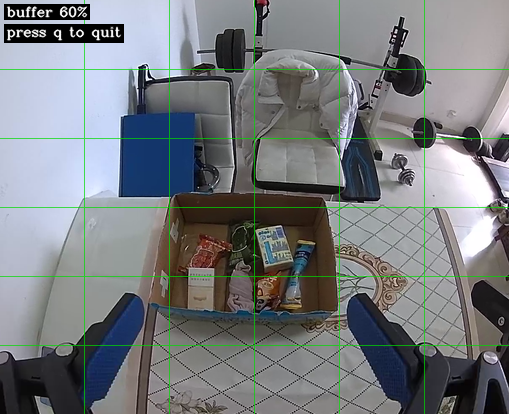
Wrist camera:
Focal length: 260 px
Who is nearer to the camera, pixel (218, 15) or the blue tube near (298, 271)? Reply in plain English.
Comparing pixel (218, 15) and the blue tube near (298, 271), the smaller distance from the camera belongs to the blue tube near (298, 271).
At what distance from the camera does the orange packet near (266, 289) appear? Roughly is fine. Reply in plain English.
Looking through the camera, the orange packet near (266, 289) is about 48 cm away.
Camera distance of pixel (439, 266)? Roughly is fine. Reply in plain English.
The depth of pixel (439, 266) is 57 cm.
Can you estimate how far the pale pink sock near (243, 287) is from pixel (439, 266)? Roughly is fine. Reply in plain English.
Pixel (439, 266) and the pale pink sock near (243, 287) sit about 55 cm from each other.
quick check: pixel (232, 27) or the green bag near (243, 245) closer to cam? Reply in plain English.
Looking at pixel (232, 27) and the green bag near (243, 245), what sits nearer the lens is the green bag near (243, 245).
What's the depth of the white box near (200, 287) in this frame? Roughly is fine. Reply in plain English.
Seen from the camera, the white box near (200, 287) lies at a depth of 49 cm.
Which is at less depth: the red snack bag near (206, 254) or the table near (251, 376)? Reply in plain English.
Of the red snack bag near (206, 254) and the table near (251, 376), the one in front from the camera's view is the table.
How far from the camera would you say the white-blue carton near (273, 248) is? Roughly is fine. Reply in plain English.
The camera's distance to the white-blue carton near (273, 248) comes out to 54 cm.
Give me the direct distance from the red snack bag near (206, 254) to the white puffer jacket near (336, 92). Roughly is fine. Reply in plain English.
The segment joining the red snack bag near (206, 254) and the white puffer jacket near (336, 92) has a length of 100 cm.
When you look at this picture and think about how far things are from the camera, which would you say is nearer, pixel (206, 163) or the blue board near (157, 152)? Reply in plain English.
The nearer to the camera, of pixel (206, 163) and the blue board near (157, 152), is the blue board near (157, 152).
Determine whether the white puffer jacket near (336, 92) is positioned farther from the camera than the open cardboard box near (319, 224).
yes
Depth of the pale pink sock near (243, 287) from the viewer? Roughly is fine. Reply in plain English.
The camera is separated from the pale pink sock near (243, 287) by 49 cm.
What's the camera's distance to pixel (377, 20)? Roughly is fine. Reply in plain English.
From the lens, pixel (377, 20) is about 144 cm away.
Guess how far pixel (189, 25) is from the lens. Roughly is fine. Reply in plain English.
Along the camera's viewing axis, pixel (189, 25) is 148 cm out.
